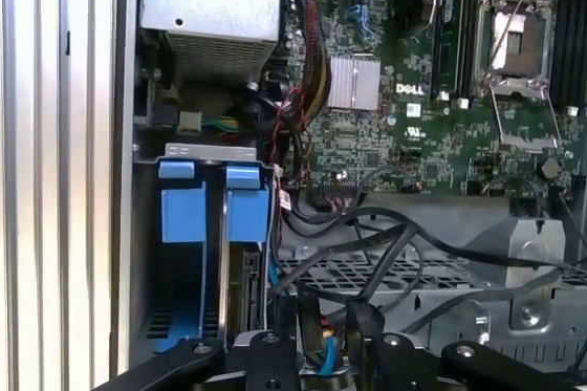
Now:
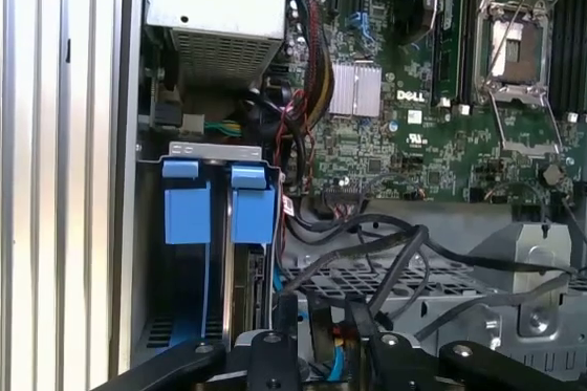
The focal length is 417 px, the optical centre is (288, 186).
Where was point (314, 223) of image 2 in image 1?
[312, 216]
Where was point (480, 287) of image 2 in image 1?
[474, 281]
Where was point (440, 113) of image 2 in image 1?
[439, 107]
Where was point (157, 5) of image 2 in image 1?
[152, 9]
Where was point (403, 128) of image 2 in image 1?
[401, 121]
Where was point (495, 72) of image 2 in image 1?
[495, 65]
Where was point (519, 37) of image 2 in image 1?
[521, 29]
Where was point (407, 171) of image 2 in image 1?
[404, 164]
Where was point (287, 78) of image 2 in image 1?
[286, 71]
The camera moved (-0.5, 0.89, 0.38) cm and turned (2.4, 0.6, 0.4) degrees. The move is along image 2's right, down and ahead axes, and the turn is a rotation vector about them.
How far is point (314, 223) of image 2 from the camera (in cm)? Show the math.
Match in image 1: (312, 216)
Lens distortion: small
Without the rotation = (312, 216) rotated by (-2.4, -0.6, -0.4) degrees = (308, 233)
Parallax in y = 233 - 223 = 10 px
Pixels from centre = 233 - 186 = 47 px
Depth = (focal length * move down - pixels from centre * move ahead) / parallax = (417 * 0.89 - 47 * 0.38) / 10 = (371.13 - 17.86) / 10 = 353.27 / 10 = 35.3 cm
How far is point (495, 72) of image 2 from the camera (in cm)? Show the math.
Match in image 1: (495, 65)
Lens distortion: small
Without the rotation = (495, 65) rotated by (-2.4, -0.6, -0.4) degrees = (487, 83)
Parallax in y = 83 - 72 = 11 px
Pixels from centre = 83 - 186 = -103 px
Depth = (focal length * move down - pixels from centre * move ahead) / parallax = (417 * 0.89 - (-103) * 0.38) / 11 = (371.13 - (-39.14)) / 11 = 410.27 / 11 = 37.3 cm
